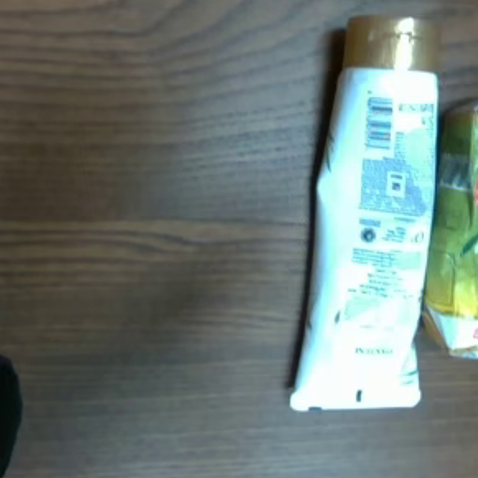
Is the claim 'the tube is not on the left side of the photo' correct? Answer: Yes
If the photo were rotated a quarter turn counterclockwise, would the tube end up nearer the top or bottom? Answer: Top
